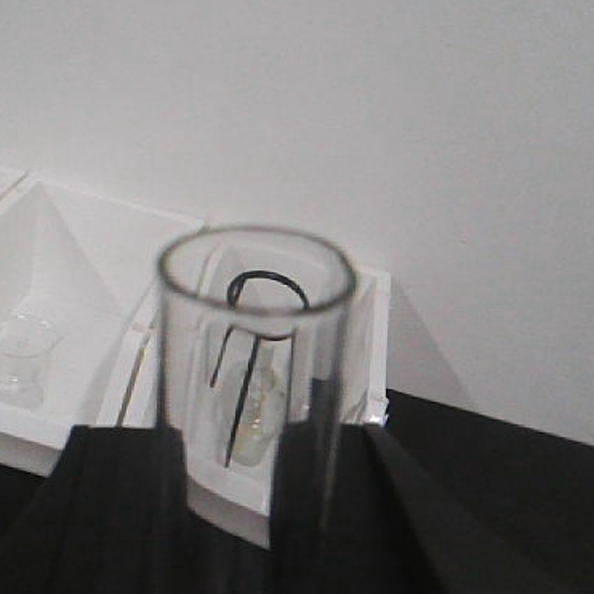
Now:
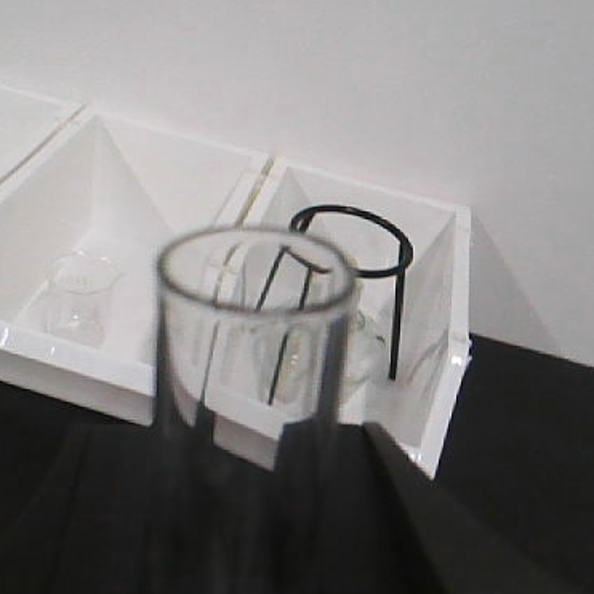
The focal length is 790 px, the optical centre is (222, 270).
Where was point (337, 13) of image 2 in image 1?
[264, 95]
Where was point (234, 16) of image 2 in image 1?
[170, 96]
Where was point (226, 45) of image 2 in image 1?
[163, 121]
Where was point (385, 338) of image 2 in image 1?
hidden
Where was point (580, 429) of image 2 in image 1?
[494, 482]
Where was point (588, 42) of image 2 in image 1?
[489, 127]
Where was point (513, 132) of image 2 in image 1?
[426, 205]
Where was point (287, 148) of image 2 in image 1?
[220, 216]
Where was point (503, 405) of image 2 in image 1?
[423, 460]
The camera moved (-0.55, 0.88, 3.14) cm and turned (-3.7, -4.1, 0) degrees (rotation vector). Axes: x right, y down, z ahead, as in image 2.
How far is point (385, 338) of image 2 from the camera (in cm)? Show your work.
Same point in image 1: hidden, so can't triangulate
Estimated depth: about 57.9 cm
